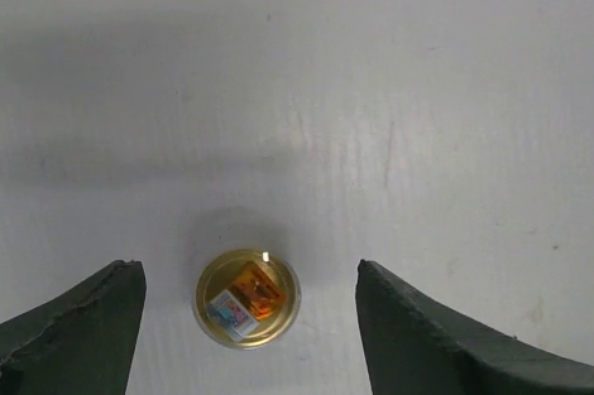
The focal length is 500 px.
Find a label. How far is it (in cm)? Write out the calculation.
Position in the image: (225, 309)
Edges: (215, 298), (248, 333)
Size in the image = √((248 - 215)² + (333 - 298)²) = 48 px
Actual size ≈ 1.7 cm
Distance = focal length × actual size / size in the image = 500 × 1.7 / 48 = 17.7 cm
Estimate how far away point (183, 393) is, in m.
0.194
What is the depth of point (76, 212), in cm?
18.1
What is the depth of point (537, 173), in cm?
18.8
